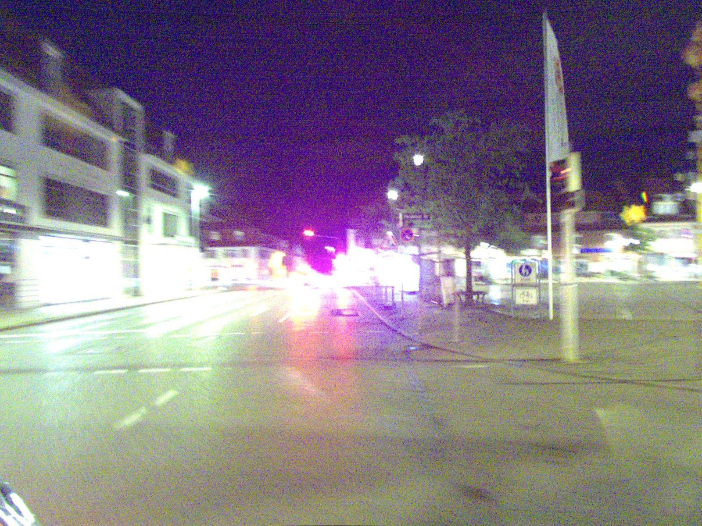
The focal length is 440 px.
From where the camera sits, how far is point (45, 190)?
21731mm

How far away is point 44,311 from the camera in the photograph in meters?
18.6

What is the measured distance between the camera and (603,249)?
171 feet

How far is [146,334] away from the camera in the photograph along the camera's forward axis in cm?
1129

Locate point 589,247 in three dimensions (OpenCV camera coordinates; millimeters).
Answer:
(27884, -1745, 52195)

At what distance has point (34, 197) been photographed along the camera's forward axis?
67.9 ft

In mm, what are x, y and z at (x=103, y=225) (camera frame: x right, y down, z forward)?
(-15509, -2264, 26939)

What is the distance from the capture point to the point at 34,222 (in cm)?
2070

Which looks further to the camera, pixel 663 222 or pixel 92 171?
pixel 663 222

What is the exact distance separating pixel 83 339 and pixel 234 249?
2398 inches

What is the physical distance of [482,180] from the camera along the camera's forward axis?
51.3ft

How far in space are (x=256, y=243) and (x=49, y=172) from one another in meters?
48.1

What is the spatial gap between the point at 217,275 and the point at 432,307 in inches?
2353

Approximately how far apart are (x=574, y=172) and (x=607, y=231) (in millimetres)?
52430

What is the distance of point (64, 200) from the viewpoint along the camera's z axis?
2317 centimetres

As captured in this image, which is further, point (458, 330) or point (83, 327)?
point (83, 327)

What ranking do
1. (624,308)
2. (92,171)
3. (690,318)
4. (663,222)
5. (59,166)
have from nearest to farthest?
(690,318), (624,308), (59,166), (92,171), (663,222)

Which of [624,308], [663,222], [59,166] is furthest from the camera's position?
[663,222]

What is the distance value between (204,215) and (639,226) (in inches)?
1636

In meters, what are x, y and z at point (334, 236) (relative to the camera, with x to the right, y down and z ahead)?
(-2.07, -3.04, 52.19)

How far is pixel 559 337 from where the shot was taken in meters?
8.71

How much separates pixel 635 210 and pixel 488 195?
47.6 meters

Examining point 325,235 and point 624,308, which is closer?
point 624,308
